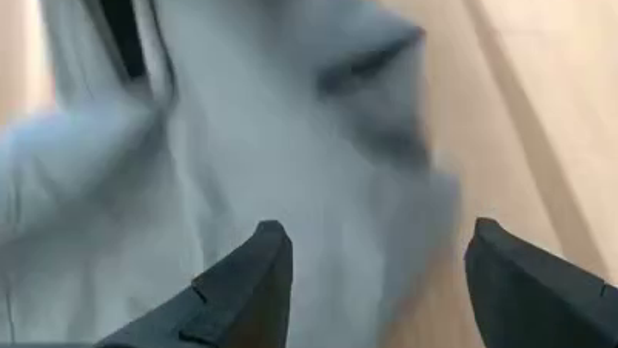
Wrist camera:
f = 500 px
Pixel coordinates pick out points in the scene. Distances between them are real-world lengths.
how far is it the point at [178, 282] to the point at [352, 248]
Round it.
About 0.07 metres, straight-line.
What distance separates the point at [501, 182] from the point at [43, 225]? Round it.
About 0.21 metres, straight-line.
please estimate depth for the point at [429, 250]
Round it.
It's about 0.22 metres away.
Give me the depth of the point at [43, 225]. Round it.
The depth is 0.22 metres.
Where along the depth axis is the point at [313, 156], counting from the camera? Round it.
That's 0.23 metres.
